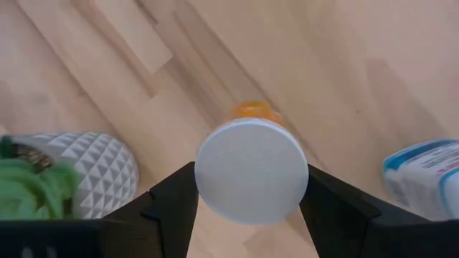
If I'm looking through this camera, how far away is the white cap, in inches? No need to be exact. Format: JSON
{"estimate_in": 4}

Can the hand, opened 3.8 inches, get around the white cap? Format: JSON
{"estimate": true}

